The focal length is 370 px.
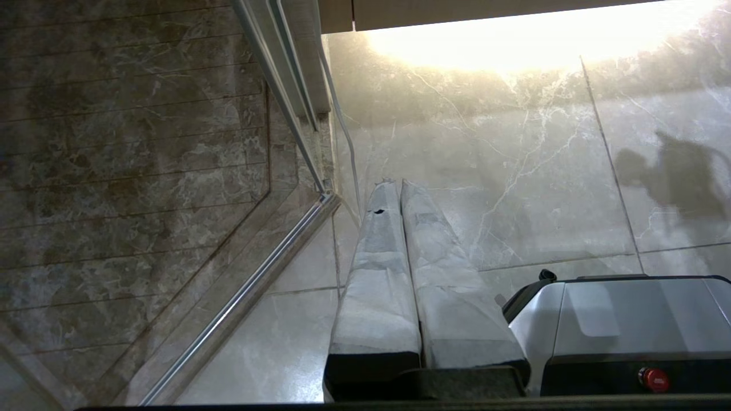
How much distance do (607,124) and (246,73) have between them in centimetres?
77.8

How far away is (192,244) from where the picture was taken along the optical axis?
70.4cm

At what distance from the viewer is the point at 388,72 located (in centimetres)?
81.6

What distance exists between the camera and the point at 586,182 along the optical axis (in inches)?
29.47

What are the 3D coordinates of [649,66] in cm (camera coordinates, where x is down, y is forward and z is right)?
(-32.5, 81.4, 62.3)

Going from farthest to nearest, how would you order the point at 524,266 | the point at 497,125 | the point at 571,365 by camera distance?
the point at 497,125
the point at 524,266
the point at 571,365

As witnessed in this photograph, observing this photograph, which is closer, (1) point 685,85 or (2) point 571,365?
(2) point 571,365

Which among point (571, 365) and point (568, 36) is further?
point (568, 36)

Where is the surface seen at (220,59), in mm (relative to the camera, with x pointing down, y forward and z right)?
(-341, 818, -321)

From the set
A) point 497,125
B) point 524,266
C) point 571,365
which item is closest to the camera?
point 571,365

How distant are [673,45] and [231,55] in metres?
0.986

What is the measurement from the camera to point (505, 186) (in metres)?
0.748

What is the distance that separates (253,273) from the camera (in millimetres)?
678

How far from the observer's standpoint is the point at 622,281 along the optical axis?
458 mm

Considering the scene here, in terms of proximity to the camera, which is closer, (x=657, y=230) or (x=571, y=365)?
(x=571, y=365)

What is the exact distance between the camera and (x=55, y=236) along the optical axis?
28.12 inches

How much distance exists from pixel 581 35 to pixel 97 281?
1.130 metres

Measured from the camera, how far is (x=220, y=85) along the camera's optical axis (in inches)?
31.58

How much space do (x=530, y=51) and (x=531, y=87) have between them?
0.302 ft

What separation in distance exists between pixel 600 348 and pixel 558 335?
50 millimetres

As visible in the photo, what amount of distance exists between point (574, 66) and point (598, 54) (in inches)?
2.52

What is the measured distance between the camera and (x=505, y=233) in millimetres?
725

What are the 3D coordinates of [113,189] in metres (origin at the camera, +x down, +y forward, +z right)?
(-0.049, 0.736, -0.502)
